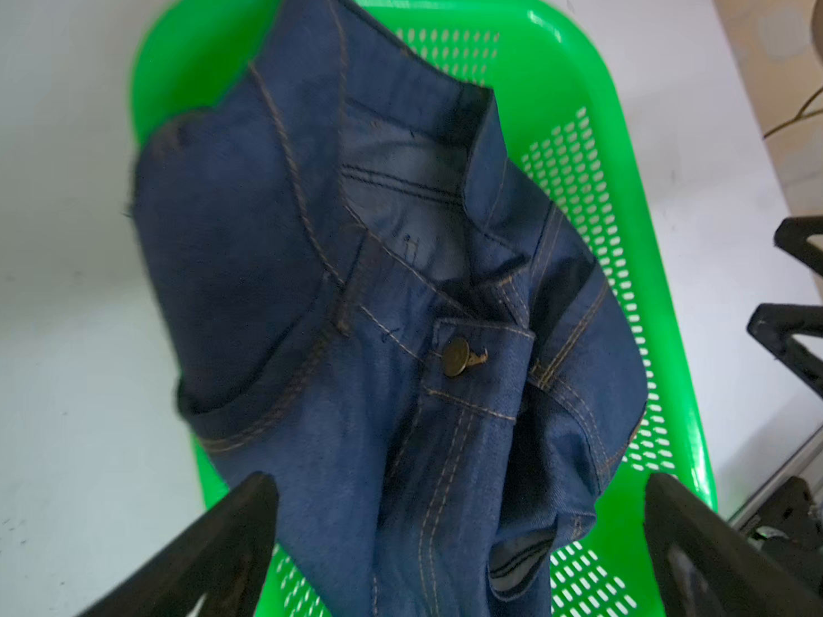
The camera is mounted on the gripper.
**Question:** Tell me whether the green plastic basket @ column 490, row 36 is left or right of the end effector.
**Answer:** Right.

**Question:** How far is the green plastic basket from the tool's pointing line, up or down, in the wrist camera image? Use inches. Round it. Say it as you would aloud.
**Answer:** Up by four inches.

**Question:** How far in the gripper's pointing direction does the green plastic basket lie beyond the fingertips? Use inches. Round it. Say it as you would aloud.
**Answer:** Ten inches.

